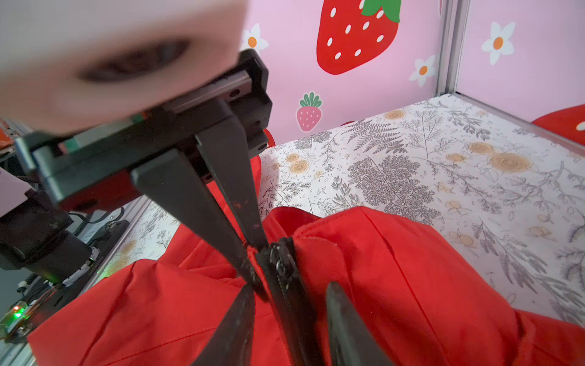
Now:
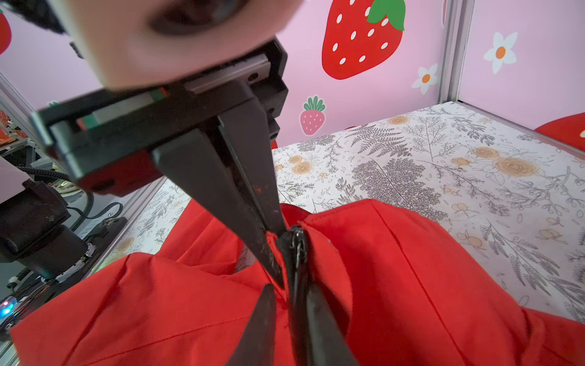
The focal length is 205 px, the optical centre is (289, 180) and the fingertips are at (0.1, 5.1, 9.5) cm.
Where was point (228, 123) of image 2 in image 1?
[206, 142]
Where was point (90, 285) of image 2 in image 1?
[100, 291]
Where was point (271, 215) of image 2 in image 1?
[252, 230]
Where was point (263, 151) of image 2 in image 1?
[242, 166]
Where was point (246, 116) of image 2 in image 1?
[224, 135]
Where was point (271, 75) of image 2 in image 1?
[254, 89]
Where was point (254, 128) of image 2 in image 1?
[232, 146]
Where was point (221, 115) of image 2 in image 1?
[198, 134]
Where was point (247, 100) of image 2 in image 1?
[225, 118]
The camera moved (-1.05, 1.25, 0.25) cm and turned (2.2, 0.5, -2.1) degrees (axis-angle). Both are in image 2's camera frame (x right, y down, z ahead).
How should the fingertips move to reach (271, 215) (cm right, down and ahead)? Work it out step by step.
Same point in image 1: (252, 230)
Lens distortion: small
Without the rotation = (252, 230) rotated by (-2.2, -0.5, 2.1) degrees = (248, 237)
Shift in x = 248 - 271 = -23 px
Pixels from centre = 248 - 289 = -41 px
Depth = (focal length * move right - pixels from centre * move ahead) / shift = (205 * (-1.05) - (-41) * 0.25) / (-23) = (-215.25 - (-10.25)) / (-23) = -205 / (-23) = 8.9 cm
Right of the camera = (x - centre x) * depth / focal length = (271 - 289) * 8.9 / 205 = -0.8 cm
Down from the camera = (y - centre y) * depth / focal length = (215 - 180) * 8.9 / 205 = 1.5 cm
Offset = (right, down, depth) - fingertips = (-0.8, 1.5, 8.9) - (0.1, 5.1, 9.5) = (-0.9, -3.6, -0.6) cm
Would the fingertips close on that exact spot? no
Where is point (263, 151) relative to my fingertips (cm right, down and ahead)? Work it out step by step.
Same point in image 1: (242, 166)
Lens distortion: small
Without the rotation = (242, 166) rotated by (-2.2, -0.5, 2.1) degrees = (241, 172)
Shift in x = 241 - 263 = -22 px
Pixels from centre = 241 - 289 = -48 px
Depth = (focal length * move right - pixels from centre * move ahead) / shift = (205 * (-1.05) - (-48) * 0.25) / (-22) = (-215.25 - (-12)) / (-22) = -203.25 / (-22) = 9.2 cm
Right of the camera = (x - centre x) * depth / focal length = (263 - 289) * 9.2 / 205 = -1.2 cm
Down from the camera = (y - centre y) * depth / focal length = (151 - 180) * 9.2 / 205 = -1.3 cm
Offset = (right, down, depth) - fingertips = (-1.2, -1.3, 9.2) - (0.1, 5.1, 9.5) = (-1.3, -6.4, -0.3) cm
Would the fingertips close on that exact spot? no
